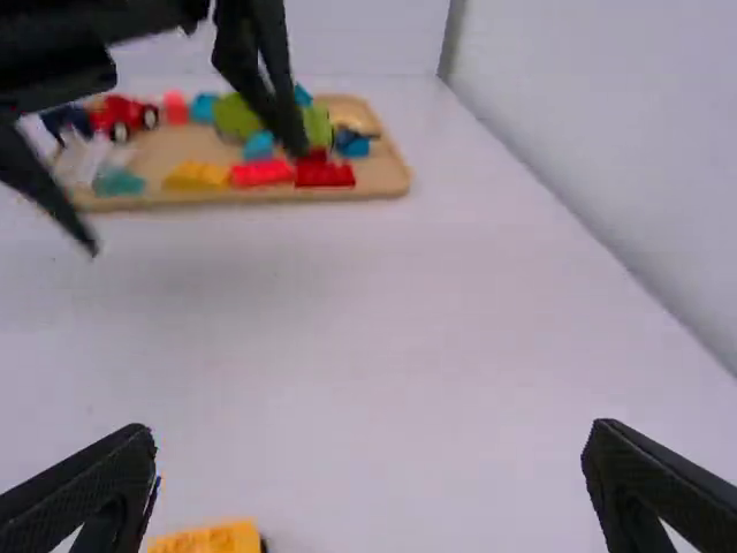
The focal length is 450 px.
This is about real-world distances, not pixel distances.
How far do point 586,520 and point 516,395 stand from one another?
8.7 centimetres

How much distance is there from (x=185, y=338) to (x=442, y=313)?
0.202 m

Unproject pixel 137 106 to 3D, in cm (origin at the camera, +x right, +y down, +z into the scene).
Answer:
(-28.1, -21.2, 54.1)

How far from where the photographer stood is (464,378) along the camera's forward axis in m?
0.330

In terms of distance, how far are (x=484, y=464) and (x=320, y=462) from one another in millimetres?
102

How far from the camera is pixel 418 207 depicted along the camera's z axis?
0.495 metres

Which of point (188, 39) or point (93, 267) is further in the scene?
point (188, 39)

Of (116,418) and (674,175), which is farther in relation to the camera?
(674,175)

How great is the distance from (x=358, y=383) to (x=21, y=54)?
0.250m

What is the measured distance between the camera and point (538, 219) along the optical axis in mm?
504

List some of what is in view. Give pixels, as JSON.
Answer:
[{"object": "vehicle", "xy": [210, 539]}]

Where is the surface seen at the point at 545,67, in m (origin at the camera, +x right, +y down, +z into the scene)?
(0.229, -0.280, 0.586)

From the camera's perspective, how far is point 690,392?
1.129ft

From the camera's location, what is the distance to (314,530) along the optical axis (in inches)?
9.61

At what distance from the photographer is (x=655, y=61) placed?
434 millimetres

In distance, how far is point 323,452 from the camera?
27.8 centimetres

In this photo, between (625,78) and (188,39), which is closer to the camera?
(625,78)

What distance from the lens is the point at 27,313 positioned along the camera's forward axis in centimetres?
33.2
